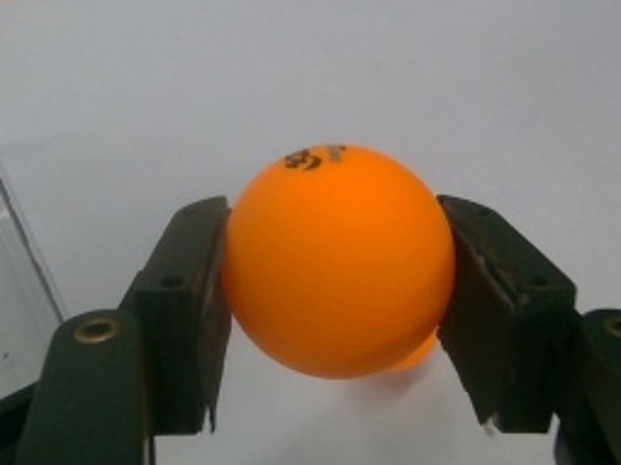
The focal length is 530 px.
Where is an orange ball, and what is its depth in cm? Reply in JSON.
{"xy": [339, 259], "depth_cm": 6.7}
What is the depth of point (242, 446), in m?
0.192
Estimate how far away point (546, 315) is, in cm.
6.6
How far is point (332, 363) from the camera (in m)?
0.074
